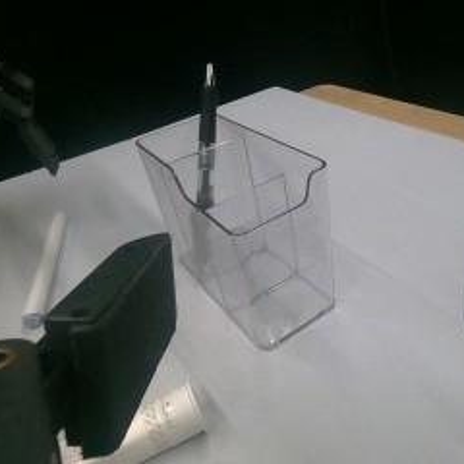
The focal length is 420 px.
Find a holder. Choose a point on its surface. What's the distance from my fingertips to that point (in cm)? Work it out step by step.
Where the fingertips would meet: pixel (309, 256), depth ≈ 11.2 cm
Holder: pixel (254, 240), depth ≈ 20.4 cm
Ahead = object depth - fingertip depth = 20.4 - 11.2 = 9.2 cm
Right of the fingertips ≈ -2.0 cm
Down from the fingertips ≈ -0.2 cm
Straight-line distance = √(ahead² + right² + down²) = √(9.2² + (-2.0)² + (-0.2)²) = 9.4 cm
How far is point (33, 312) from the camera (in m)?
0.292
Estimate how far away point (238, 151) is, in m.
0.277
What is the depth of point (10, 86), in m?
0.309
